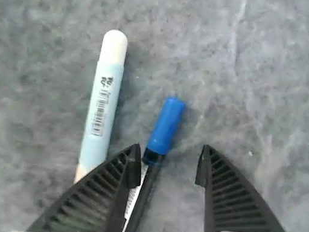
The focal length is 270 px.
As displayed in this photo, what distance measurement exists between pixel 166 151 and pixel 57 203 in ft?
0.173

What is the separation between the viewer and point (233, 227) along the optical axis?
8.3 cm

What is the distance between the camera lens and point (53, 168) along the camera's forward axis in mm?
145

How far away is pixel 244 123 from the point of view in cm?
12.4

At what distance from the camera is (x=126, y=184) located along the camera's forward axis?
114mm

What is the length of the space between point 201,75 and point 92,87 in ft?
0.182

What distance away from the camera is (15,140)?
151mm

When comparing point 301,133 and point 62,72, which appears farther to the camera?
point 62,72

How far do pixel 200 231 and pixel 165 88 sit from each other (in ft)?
0.230

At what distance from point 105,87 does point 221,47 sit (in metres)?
0.057

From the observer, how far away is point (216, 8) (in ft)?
0.418

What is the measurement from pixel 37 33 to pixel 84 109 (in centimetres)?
5.0

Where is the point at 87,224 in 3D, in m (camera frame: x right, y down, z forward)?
(-0.020, 0.033, 0.085)

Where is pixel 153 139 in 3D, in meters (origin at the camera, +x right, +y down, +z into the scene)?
(0.000, 0.011, 0.125)

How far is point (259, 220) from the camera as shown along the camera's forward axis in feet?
0.280

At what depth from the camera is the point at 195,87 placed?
129 millimetres

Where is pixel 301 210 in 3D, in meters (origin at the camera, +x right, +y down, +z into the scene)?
(0.065, 0.042, 0.120)

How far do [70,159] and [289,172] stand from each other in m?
0.106

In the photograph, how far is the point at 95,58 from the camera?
140 mm
